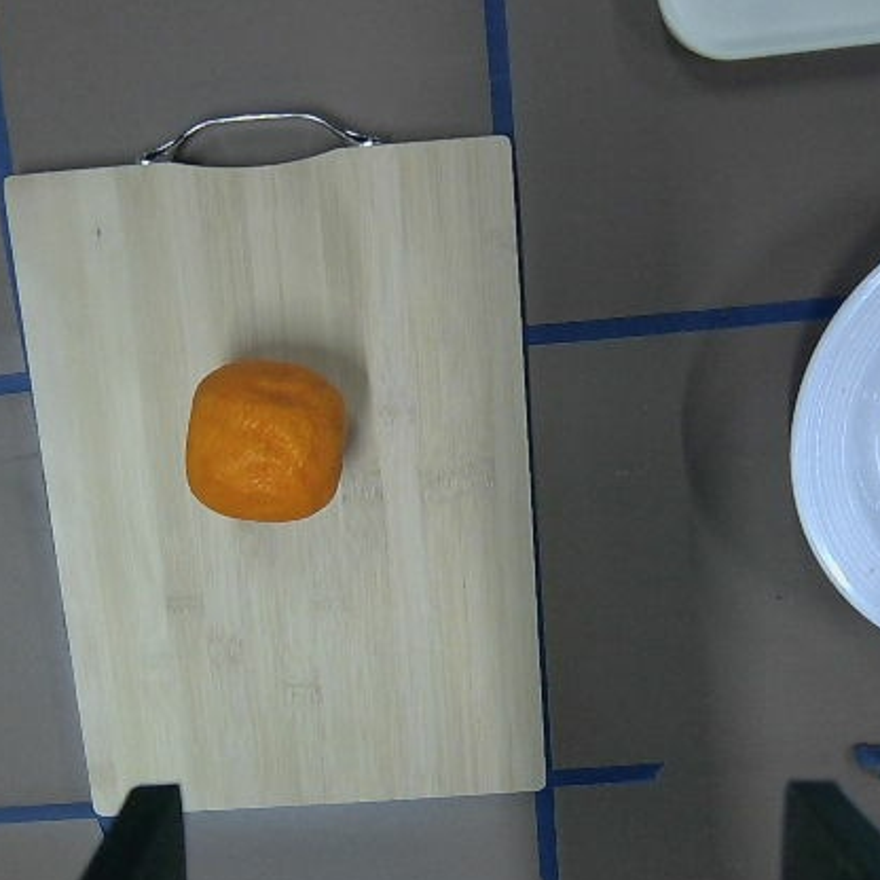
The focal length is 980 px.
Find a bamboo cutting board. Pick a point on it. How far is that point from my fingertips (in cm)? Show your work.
Where the fingertips would meet: pixel (474, 807), depth: about 16.0 cm
Bamboo cutting board: pixel (343, 654), depth: about 50.1 cm
Forward = object depth - fingertip depth = 50.1 - 16.0 = 34.1 cm
Right of the fingertips: about -4.2 cm
Down from the fingertips: about 4.6 cm
Distance = sqrt(forward^2 + right^2 + down^2) = sqrt(34.1^2 + (-4.2)^2 + 4.6^2) = 34.7 cm
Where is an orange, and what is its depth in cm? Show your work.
Position in the image: (269, 419)
Edge pixels: (256, 518), (275, 363)
Size in pixels = sqrt((275 - 256)^2 + (518 - 363)^2) = 156 px
Physical size: about 7.0 cm
Distance = focal length * physical size / size in pixels = 980 * 7.0 / 156 = 44.0 cm
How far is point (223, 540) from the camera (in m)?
0.49
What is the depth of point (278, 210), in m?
0.46
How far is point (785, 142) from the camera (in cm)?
46.0
